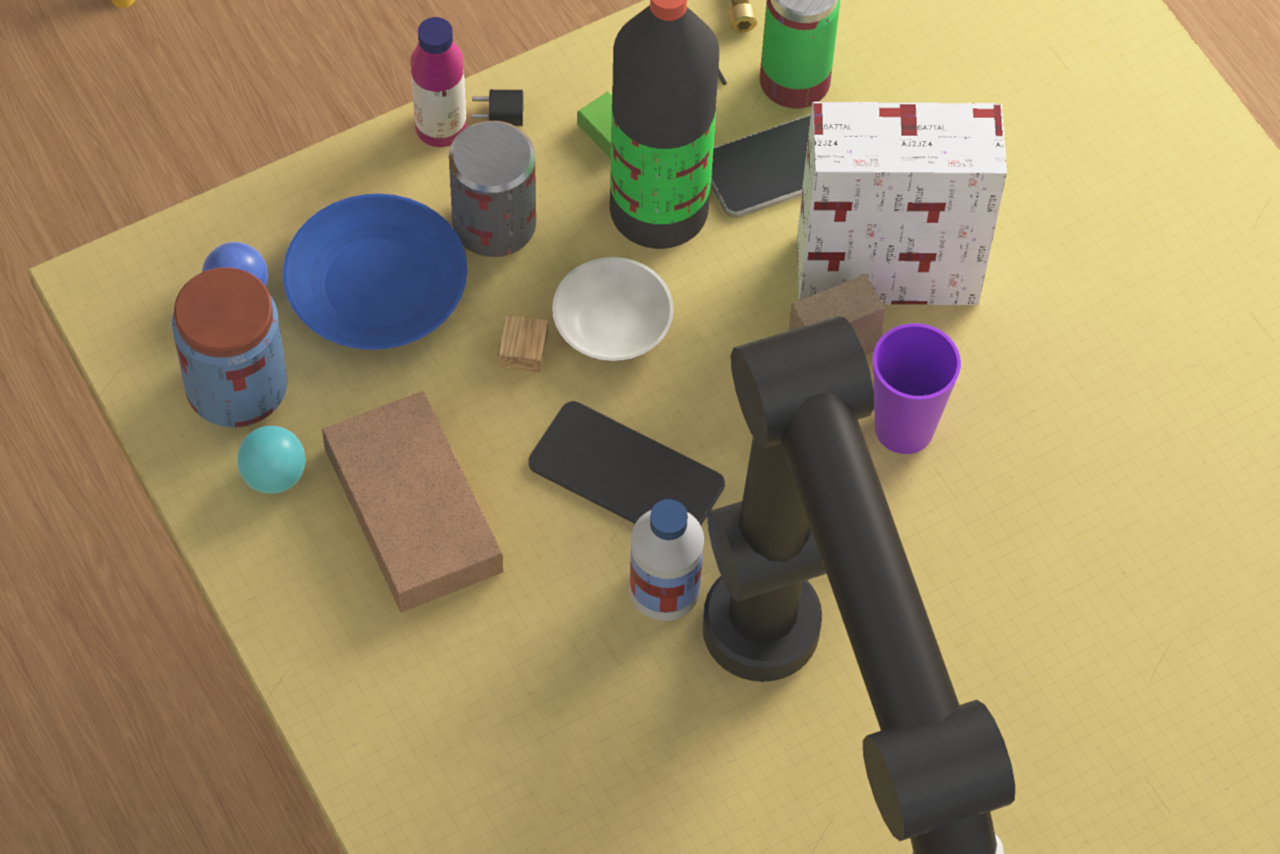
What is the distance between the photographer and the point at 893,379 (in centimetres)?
272.2

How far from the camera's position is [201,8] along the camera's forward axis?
378.9cm

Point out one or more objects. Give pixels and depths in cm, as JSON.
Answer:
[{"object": "ball", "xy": [271, 459], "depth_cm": 266.0}, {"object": "bowl", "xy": [613, 308], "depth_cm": 279.6}]

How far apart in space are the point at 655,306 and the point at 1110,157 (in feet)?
1.451

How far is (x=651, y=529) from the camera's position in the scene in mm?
2562

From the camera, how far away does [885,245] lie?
2725 millimetres

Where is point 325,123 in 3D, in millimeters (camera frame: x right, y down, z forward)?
(-362, -350, 3712)

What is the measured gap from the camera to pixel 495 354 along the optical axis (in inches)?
109.28

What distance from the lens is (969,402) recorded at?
276.2 centimetres

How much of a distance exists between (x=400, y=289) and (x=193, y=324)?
23.2 cm

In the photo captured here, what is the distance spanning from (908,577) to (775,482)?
19.5cm

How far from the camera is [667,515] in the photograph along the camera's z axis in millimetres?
2556

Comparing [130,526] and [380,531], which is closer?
[380,531]

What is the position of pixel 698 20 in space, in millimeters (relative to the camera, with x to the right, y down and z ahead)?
(48, -331, 2626)

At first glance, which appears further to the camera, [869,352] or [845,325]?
[869,352]

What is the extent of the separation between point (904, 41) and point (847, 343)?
77.3cm

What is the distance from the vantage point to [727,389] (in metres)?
2.763

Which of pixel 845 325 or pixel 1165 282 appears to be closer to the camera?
pixel 845 325
